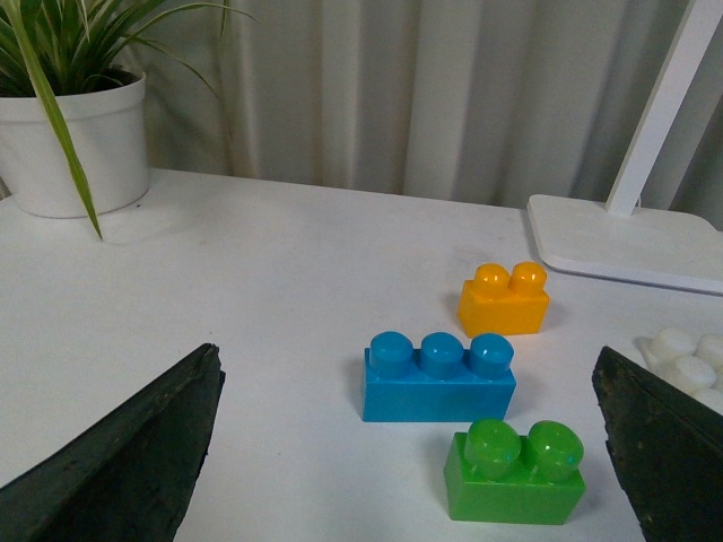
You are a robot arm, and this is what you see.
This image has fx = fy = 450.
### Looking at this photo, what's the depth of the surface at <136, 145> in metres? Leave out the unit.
0.511

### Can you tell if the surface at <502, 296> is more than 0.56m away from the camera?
nope

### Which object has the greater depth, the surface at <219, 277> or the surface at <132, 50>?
surface at <132, 50>

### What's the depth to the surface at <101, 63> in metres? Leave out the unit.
0.490

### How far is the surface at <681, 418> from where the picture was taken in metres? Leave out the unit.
0.075

